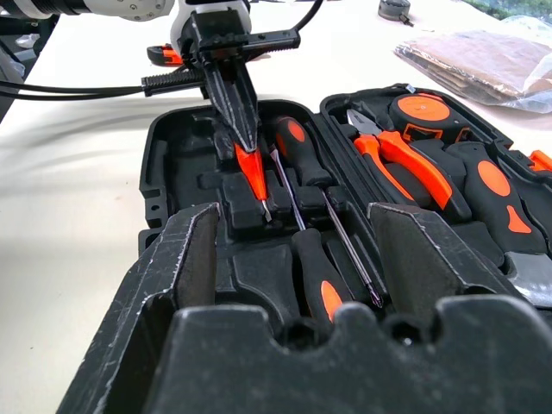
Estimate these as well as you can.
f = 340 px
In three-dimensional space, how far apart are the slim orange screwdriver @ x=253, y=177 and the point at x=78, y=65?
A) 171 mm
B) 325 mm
B
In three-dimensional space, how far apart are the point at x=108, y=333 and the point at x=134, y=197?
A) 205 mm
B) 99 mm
A
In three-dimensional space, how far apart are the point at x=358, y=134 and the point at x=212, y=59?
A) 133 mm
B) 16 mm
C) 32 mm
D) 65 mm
A
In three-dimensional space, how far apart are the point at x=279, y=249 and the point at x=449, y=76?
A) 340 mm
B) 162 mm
A
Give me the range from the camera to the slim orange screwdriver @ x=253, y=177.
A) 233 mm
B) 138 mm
A
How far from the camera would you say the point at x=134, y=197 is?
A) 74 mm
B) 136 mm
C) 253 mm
C
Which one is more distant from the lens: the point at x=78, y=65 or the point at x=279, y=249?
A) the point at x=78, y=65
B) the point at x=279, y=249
A
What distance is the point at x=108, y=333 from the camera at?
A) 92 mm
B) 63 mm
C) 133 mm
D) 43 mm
B
